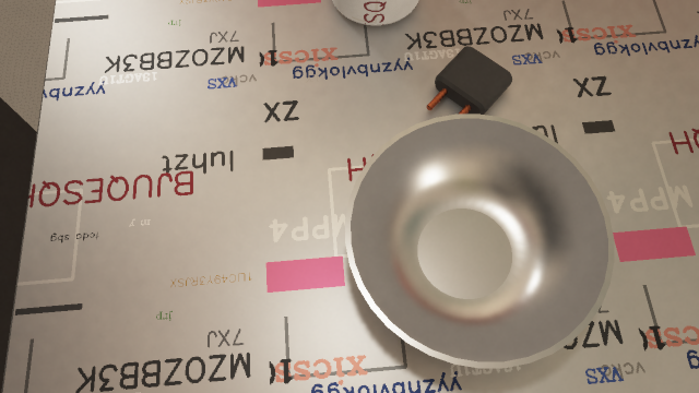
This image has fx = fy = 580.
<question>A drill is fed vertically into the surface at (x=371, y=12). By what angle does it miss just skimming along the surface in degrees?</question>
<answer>0 degrees.</answer>
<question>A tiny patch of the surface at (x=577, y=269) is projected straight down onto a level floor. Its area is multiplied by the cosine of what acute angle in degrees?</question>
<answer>55 degrees.</answer>
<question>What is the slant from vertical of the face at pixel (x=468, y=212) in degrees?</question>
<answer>89 degrees.</answer>
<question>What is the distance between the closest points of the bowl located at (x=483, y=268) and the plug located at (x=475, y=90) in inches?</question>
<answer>1.0 inches.</answer>
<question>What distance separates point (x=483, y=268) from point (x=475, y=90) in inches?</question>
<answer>4.5 inches.</answer>
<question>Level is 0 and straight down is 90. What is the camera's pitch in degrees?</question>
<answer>68 degrees.</answer>
